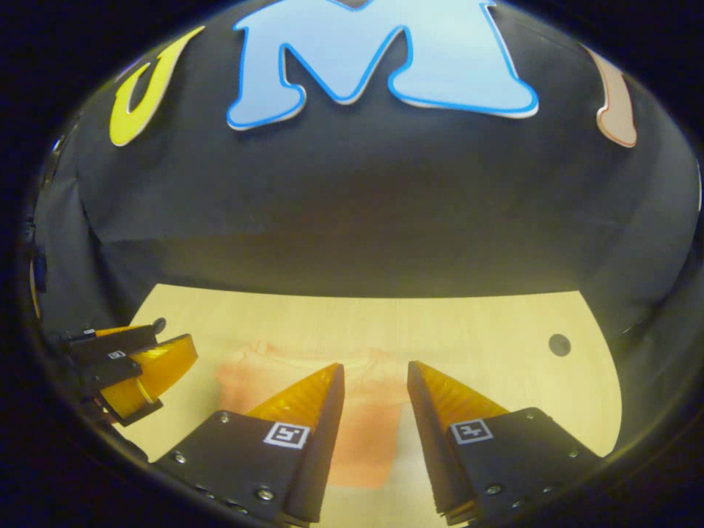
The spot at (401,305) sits 0.50 m from the camera.
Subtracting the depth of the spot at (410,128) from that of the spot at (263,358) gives 0.15 m.
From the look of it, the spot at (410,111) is 0.23 m from the camera.
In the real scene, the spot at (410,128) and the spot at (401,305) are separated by 0.38 m, point to point.
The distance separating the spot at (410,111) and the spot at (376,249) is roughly 0.26 m.
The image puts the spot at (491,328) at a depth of 0.41 m.
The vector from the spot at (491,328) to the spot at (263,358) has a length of 0.45 m.
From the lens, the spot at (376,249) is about 0.41 m away.
